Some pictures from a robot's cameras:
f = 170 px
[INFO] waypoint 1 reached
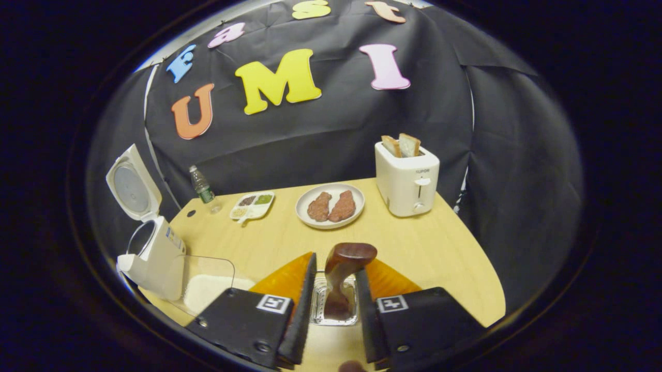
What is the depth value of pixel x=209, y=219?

54.2 cm

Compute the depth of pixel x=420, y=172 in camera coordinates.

33.2 cm

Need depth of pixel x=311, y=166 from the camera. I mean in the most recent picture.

74.9 cm

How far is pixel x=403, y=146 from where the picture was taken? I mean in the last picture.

44.6 cm

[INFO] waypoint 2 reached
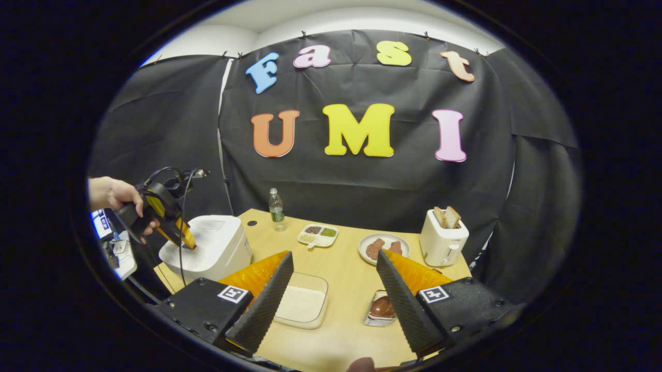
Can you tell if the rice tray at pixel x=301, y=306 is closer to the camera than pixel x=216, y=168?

yep

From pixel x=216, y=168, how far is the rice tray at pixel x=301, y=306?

116.4 cm

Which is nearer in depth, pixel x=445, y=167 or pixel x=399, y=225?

pixel x=445, y=167

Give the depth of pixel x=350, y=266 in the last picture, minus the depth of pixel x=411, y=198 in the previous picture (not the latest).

16.8 cm

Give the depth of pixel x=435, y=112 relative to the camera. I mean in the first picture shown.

58.7 cm

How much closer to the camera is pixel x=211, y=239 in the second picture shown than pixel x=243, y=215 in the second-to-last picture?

15.1 cm

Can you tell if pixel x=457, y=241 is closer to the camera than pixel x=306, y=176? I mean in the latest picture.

yep

